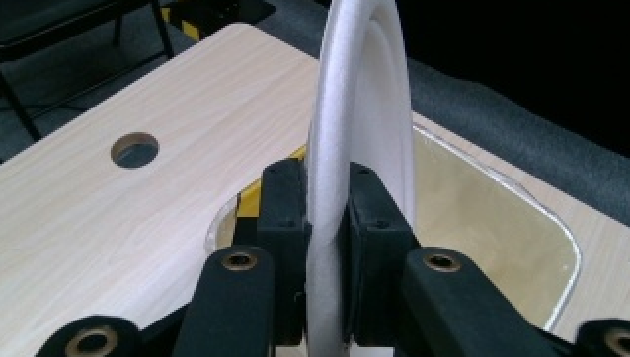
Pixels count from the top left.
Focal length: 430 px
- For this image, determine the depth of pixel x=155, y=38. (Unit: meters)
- 1.546 m
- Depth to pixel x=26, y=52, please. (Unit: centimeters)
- 91.8 cm
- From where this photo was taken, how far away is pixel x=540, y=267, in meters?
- 0.266 m
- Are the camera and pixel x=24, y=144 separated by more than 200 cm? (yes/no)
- No
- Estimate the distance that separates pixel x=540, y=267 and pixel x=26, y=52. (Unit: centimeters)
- 107.9 cm
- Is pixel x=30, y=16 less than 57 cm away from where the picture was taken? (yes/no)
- No
